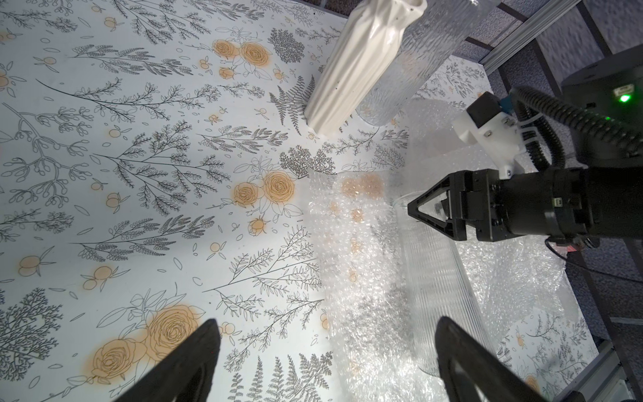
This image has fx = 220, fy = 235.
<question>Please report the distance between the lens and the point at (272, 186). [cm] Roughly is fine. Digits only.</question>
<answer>28</answer>
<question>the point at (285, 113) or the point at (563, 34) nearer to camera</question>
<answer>point at (285, 113)</answer>
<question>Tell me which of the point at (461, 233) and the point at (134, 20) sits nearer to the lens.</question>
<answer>point at (461, 233)</answer>
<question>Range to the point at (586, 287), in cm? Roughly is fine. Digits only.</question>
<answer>54</answer>
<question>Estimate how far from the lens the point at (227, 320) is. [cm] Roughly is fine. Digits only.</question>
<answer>22</answer>
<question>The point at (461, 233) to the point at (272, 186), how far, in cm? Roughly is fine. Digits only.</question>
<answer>22</answer>
